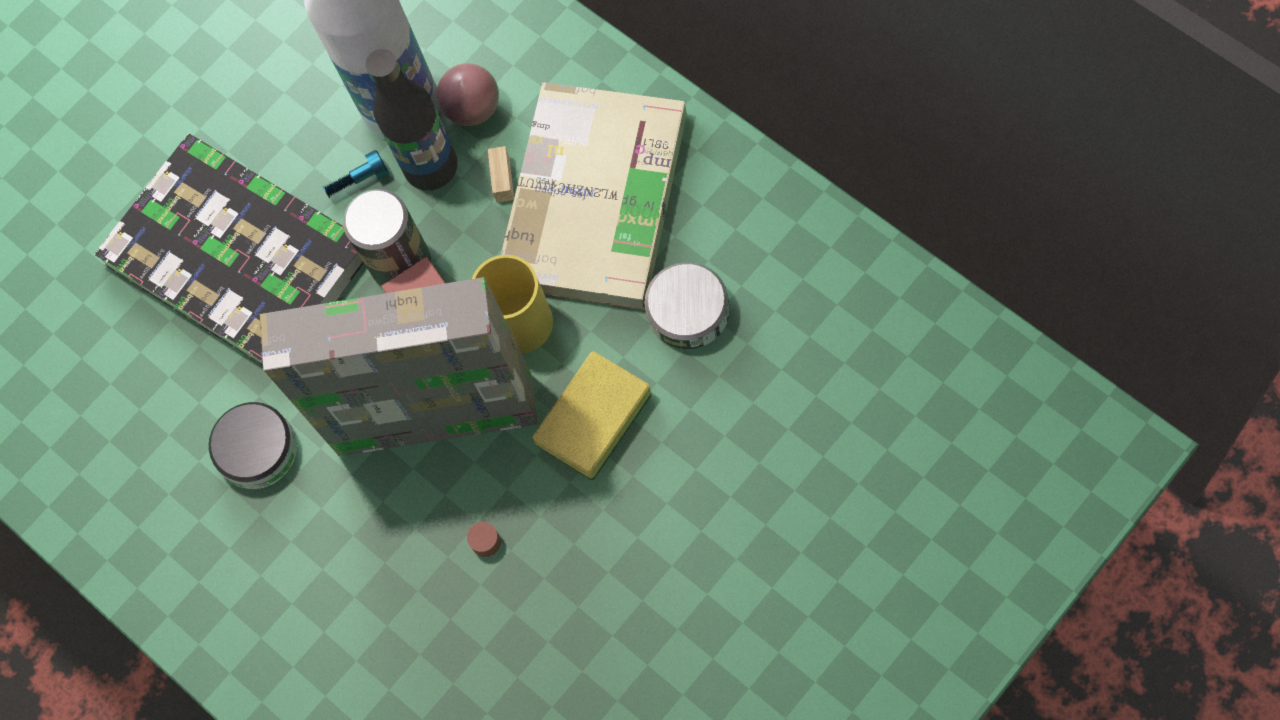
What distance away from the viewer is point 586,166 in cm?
202.5

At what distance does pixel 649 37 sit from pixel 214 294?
789 mm

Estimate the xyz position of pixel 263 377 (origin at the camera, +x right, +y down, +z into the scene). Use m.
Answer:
(-0.393, 0.018, 2.015)

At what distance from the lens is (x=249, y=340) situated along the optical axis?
78.69 inches

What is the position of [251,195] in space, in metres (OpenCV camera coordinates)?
(-0.413, -0.175, 2.055)

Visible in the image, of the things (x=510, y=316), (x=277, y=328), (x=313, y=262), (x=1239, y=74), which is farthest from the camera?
(x=313, y=262)

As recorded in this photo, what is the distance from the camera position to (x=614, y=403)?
1.936m

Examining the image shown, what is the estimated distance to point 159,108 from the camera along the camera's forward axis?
2136 mm

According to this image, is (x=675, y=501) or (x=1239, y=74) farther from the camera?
(x=675, y=501)

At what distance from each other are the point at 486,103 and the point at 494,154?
0.054 meters

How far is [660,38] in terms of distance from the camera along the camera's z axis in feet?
8.295

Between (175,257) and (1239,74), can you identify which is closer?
(1239,74)

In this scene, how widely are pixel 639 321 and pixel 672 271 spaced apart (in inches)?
2.56

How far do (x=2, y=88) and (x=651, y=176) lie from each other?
0.751 metres

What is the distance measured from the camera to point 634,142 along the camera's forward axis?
2.028 m

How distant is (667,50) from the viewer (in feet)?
8.353

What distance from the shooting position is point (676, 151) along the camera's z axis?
2036 mm
